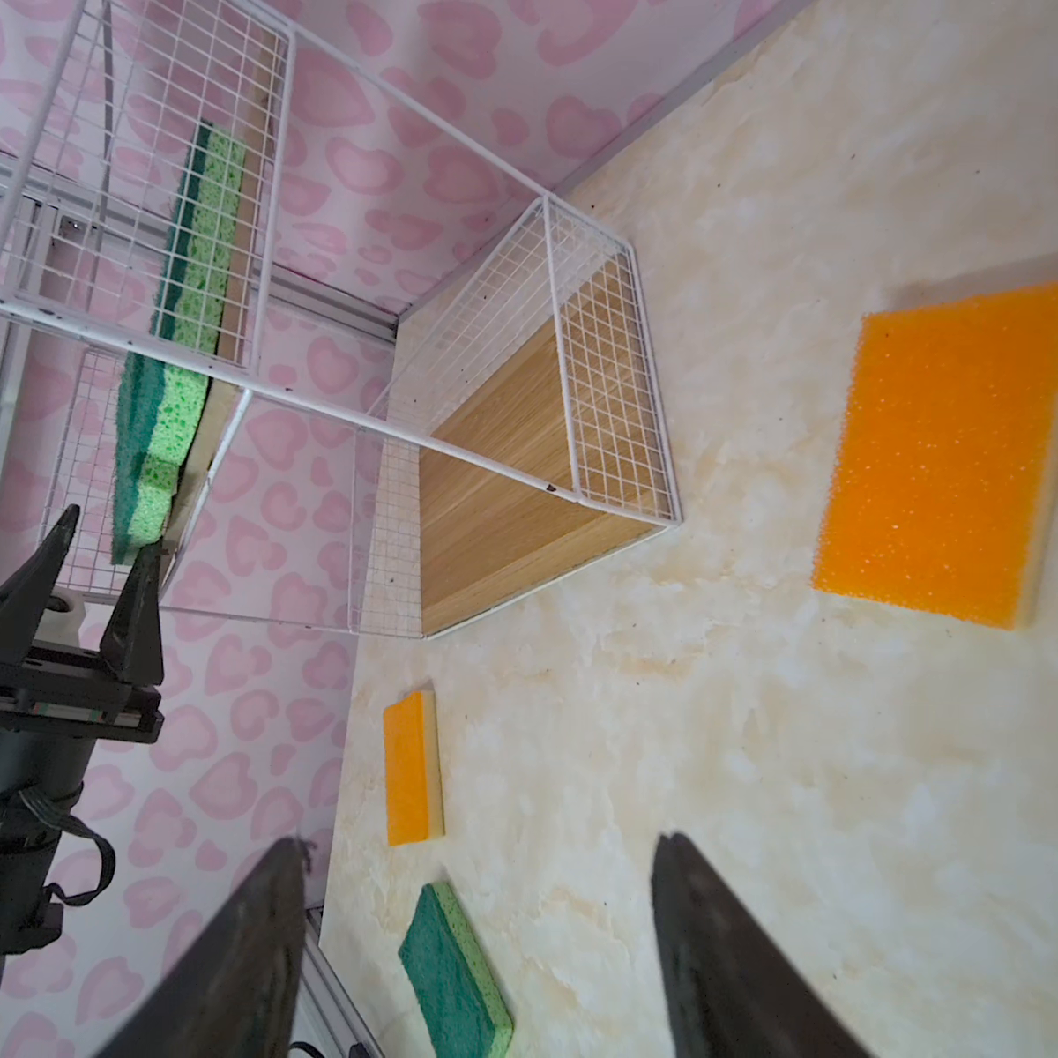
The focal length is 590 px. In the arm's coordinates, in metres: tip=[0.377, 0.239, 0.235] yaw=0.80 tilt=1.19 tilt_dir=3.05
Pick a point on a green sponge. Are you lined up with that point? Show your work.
Green sponge: pixel (458, 997)
Where the gripper would land if lowered vertically: (1006, 804)
Gap right in the image ≈ -0.337 m
Gap up in the image ≈ -0.135 m
Image right, in the arm's axes = (cos(yaw), sin(yaw)) = (cos(0.80), sin(0.80)) = (0.697, 0.717)
Image up, in the arm's axes = (-sin(yaw), cos(yaw)) = (-0.717, 0.697)
Move = gap right · image right + gap up · image up = -0.337 · (0.697, 0.717) + (-0.135) · (-0.717, 0.697) = (-0.138, -0.336) m
New position = tip + move = (0.377, 0.239) + (-0.138, -0.336) = (0.239, -0.097) m
Length of the move = √((-0.138)² + (-0.336)²) = 0.363 m
Lined up (within 0.02 m)? 0.363 ≥ 0.02, so no
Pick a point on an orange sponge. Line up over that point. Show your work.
Orange sponge: pixel (964, 372)
Where the gripper would land if lowered vertically: (1006, 804)
Gap right in the image ≈ 0.029 m (measured in the arm's xy plane; from this camera angle, the point appears left of the landing spot)
Gap up in the image ≈ 0.142 m
Image right, in the arm's axes = (cos(yaw), sin(yaw)) = (cos(0.80), sin(0.80)) = (0.697, 0.717)
Image up, in the arm's axes = (-sin(yaw), cos(yaw)) = (-0.717, 0.697)
Move = gap right · image right + gap up · image up = 0.029 · (0.697, 0.717) + 0.142 · (-0.717, 0.697) = (-0.082, 0.120) m
New position = tip + move = (0.377, 0.239) + (-0.082, 0.120) = (0.295, 0.359) m
Length of the move = √((-0.082)² + 0.120²) = 0.145 m
Already lined up (within 0.02 m)? 0.145 ≥ 0.02, so no
